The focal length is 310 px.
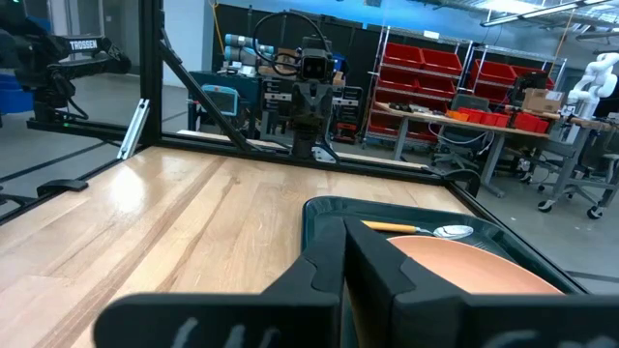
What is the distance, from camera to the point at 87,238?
36.6 centimetres

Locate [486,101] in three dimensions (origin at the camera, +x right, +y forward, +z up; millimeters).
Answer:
(1848, 3296, 764)

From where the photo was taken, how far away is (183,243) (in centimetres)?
38.8

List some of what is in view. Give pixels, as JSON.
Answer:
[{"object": "spoon", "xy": [440, 230]}]

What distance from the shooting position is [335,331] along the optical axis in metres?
0.039

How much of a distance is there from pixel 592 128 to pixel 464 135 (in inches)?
43.89

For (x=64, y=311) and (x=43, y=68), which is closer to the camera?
(x=64, y=311)

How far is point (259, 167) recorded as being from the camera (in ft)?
2.241

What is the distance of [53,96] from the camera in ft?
2.238

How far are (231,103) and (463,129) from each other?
8.583ft

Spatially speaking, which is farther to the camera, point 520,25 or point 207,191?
point 520,25

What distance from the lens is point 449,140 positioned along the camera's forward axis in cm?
358.5

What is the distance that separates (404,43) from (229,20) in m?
2.212

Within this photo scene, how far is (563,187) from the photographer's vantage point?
10.042ft

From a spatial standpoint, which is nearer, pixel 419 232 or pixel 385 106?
pixel 419 232

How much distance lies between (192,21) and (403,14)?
2.857 m

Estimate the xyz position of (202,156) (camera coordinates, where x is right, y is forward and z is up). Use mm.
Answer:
(-242, 700, 41)

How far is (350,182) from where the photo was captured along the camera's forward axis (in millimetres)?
685
